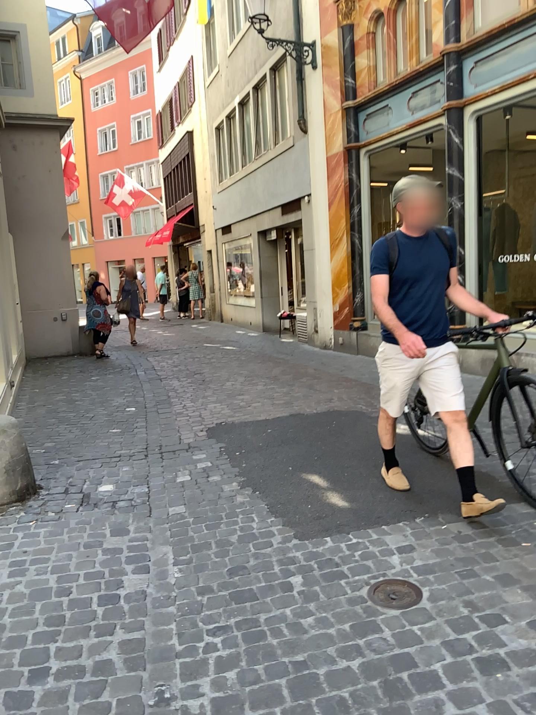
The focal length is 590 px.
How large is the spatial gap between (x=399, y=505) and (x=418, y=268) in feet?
4.06

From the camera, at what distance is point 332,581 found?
2438mm

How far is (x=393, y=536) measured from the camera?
2.78 m

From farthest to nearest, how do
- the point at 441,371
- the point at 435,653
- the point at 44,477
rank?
the point at 44,477, the point at 441,371, the point at 435,653

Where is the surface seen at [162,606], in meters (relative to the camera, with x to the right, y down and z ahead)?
(-0.42, 0.99, 2.36)

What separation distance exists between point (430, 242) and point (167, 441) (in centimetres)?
263

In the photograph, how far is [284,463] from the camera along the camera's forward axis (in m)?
3.94

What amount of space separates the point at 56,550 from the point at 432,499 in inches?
75.6

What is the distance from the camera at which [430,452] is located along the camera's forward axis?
3910 millimetres

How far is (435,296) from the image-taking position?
3105mm

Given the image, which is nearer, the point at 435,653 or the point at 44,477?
the point at 435,653

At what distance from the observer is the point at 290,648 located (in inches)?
80.8

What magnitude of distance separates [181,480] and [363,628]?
1873mm

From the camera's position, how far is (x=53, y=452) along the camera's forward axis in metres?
4.46

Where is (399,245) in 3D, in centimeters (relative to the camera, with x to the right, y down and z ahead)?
(66, -56, 301)

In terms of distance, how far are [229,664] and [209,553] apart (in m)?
0.78

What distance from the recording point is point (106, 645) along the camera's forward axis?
214 centimetres

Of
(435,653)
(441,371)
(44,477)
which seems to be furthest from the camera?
(44,477)

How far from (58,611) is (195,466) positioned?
68.4 inches

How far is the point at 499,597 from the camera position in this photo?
223 cm

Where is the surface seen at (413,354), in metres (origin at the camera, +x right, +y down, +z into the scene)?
(0.67, 0.00, 2.76)
